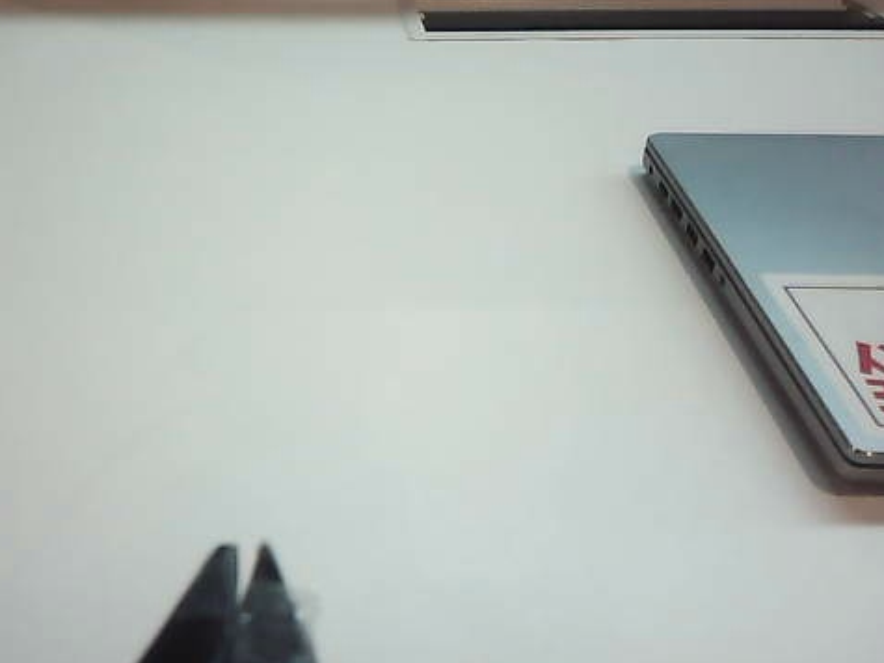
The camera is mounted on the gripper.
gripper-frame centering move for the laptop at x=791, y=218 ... 217 mm to the right, then 99 mm down
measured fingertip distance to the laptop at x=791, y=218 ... 366 mm
